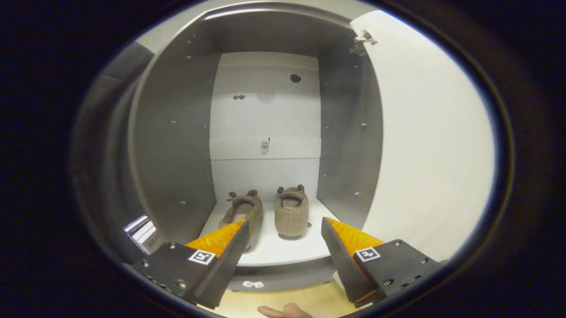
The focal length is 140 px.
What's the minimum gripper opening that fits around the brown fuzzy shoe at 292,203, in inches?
2.6 inches
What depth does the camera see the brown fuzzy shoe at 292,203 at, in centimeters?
34.3 centimeters
